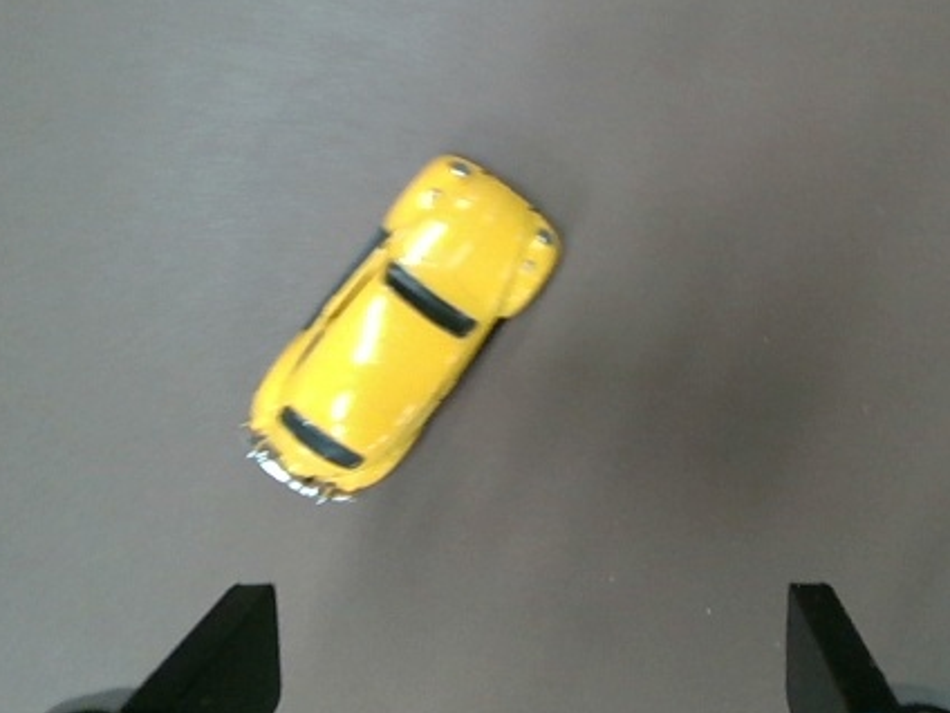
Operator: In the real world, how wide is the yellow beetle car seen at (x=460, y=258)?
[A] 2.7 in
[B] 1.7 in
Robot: B
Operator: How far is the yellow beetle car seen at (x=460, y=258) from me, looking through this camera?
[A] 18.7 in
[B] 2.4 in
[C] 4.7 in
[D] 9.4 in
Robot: D
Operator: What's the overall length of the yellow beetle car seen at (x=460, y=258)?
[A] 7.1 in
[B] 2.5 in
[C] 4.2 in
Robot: C
